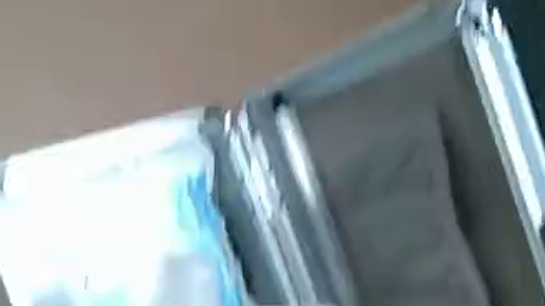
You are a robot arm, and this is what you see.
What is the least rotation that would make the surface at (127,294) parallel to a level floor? 10 degrees
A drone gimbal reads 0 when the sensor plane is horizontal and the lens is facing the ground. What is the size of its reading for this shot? 38 degrees
